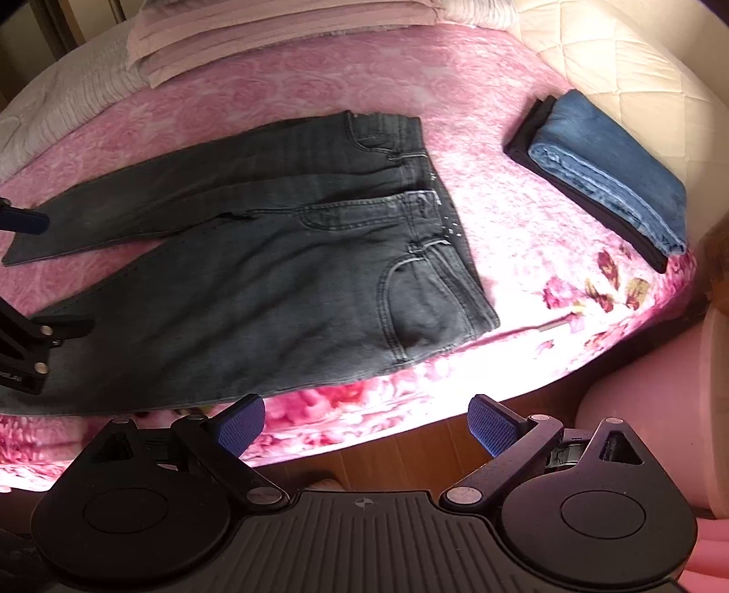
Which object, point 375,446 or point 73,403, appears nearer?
point 73,403

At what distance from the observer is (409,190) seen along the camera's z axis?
1.331 feet

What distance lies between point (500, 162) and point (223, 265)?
0.422 metres

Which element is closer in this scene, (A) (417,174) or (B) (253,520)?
(B) (253,520)

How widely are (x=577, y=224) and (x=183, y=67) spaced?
2.758 ft

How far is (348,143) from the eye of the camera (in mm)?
440

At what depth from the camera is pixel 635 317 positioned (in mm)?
381

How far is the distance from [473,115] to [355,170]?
0.273 meters

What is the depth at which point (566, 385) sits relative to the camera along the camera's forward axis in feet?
2.742

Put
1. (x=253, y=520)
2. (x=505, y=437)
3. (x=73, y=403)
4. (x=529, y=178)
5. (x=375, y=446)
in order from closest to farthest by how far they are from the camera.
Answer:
(x=253, y=520) < (x=505, y=437) < (x=73, y=403) < (x=529, y=178) < (x=375, y=446)

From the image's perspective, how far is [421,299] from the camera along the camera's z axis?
34.9 centimetres

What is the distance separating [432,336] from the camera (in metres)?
0.334

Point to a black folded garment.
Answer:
(523, 136)

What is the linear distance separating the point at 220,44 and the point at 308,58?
0.204m

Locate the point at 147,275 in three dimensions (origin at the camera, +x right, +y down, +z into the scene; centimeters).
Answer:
(-26.9, -5.5, 37.2)

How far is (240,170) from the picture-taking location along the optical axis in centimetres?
42.7

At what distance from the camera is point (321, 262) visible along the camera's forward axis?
36.8cm

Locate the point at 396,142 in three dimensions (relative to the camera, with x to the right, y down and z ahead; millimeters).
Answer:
(53, -252, 439)
